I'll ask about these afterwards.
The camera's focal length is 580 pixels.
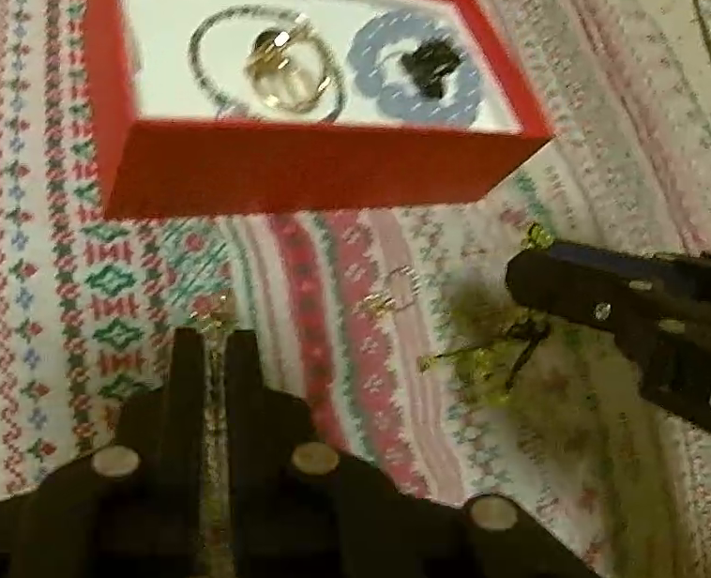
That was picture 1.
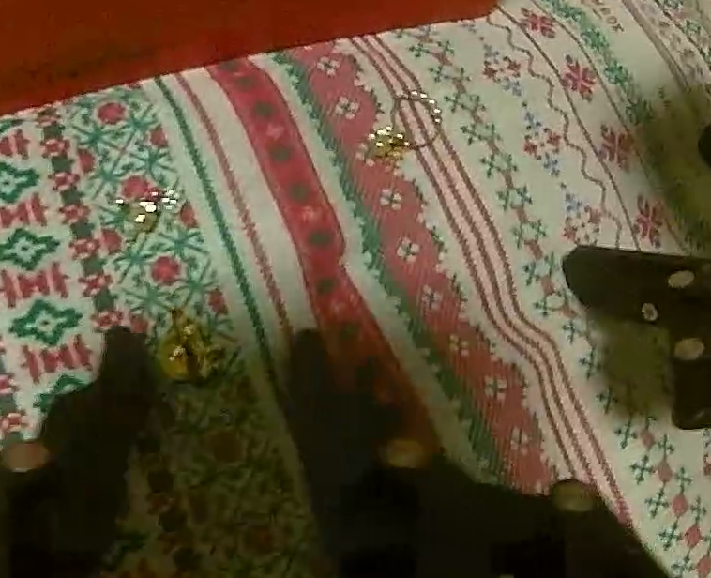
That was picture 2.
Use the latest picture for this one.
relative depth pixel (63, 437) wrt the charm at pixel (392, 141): -7.9 cm
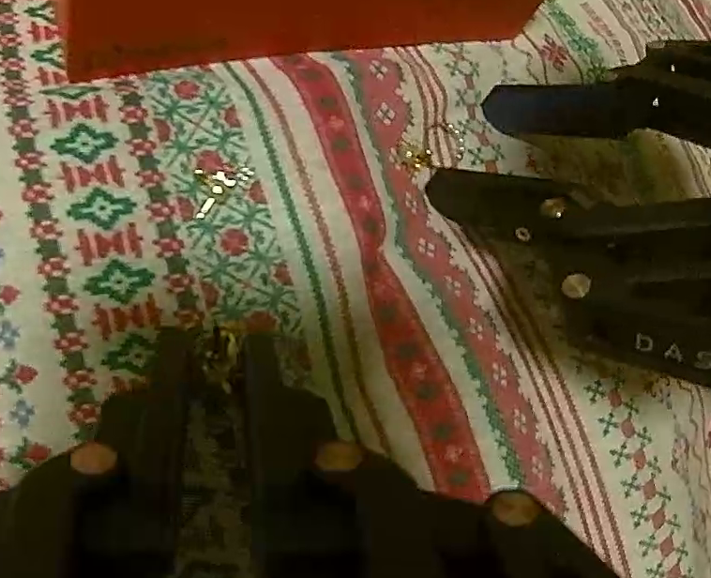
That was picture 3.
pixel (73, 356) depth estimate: 11.6 cm
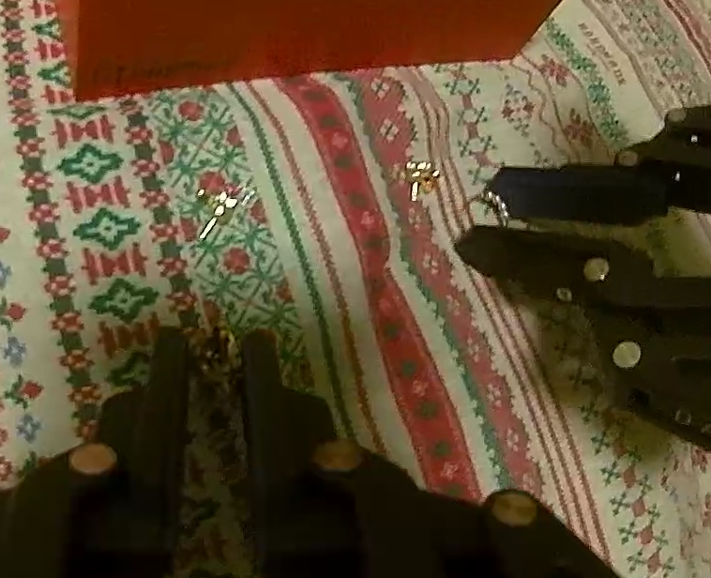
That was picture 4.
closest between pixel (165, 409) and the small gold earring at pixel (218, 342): pixel (165, 409)
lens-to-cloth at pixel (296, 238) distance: 15.3 cm
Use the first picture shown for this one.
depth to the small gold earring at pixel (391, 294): 23.1 cm
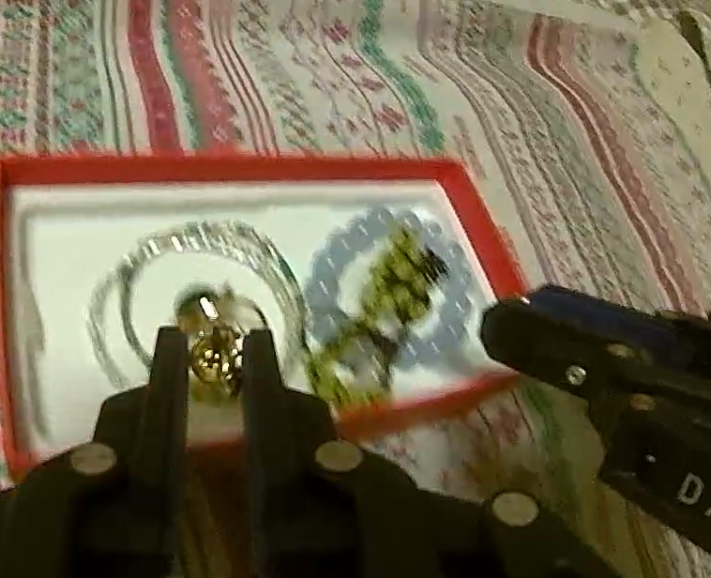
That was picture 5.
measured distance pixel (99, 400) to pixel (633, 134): 44.3 cm
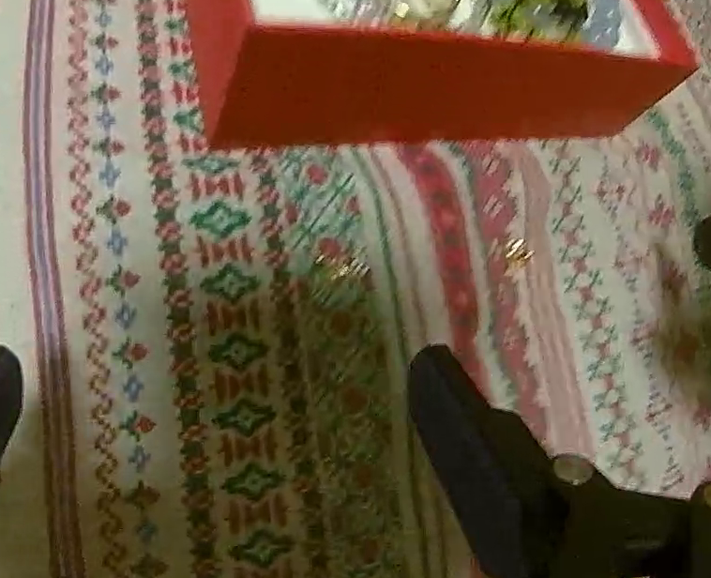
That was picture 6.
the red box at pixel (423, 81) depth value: 14.8 cm
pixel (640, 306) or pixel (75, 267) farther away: pixel (640, 306)
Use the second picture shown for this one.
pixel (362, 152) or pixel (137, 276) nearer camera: pixel (137, 276)
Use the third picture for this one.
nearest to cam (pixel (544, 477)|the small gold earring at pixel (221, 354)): the small gold earring at pixel (221, 354)
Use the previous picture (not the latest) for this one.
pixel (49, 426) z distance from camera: 13.3 cm
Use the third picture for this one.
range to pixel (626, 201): 21.5 cm
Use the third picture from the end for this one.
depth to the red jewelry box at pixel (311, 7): 14.3 cm
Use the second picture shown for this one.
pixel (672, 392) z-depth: 15.1 cm
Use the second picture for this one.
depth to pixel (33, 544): 6.2 cm
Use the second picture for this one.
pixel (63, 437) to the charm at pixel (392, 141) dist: 11.7 cm
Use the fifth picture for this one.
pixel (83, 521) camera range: 6.9 cm
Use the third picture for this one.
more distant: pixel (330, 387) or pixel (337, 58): pixel (337, 58)
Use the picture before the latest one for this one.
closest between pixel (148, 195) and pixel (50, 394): pixel (50, 394)
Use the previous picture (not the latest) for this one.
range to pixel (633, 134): 43.0 cm
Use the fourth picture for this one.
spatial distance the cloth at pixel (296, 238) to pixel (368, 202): 2.6 cm
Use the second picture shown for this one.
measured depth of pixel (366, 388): 13.0 cm
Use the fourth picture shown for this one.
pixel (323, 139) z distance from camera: 16.5 cm
